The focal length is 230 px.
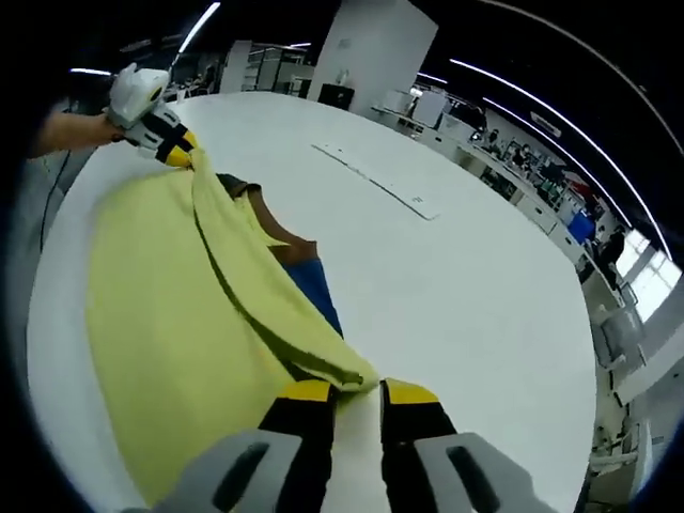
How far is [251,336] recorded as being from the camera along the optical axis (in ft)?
0.417

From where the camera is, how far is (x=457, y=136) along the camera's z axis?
172.9 cm

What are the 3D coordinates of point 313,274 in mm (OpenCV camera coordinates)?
(-31, 0, 170)

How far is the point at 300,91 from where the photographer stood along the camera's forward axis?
2486mm

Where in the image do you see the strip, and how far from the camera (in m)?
(374, 182), 0.338 m

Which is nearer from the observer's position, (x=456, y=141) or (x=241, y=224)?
(x=241, y=224)

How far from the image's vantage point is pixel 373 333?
156 mm

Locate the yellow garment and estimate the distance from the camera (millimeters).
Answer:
(182, 311), 122 millimeters

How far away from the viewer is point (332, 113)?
78.0cm

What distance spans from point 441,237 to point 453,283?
8.3 cm

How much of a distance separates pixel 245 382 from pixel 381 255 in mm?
161

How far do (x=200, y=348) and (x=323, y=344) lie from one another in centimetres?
7.9

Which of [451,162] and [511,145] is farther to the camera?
[511,145]

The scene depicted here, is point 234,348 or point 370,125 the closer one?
point 234,348

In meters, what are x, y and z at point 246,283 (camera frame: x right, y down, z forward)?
(-0.074, 0.007, 0.144)

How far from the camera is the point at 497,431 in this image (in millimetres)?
117

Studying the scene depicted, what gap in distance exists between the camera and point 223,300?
0.443ft

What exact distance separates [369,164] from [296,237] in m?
0.279

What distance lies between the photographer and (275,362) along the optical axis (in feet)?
0.401
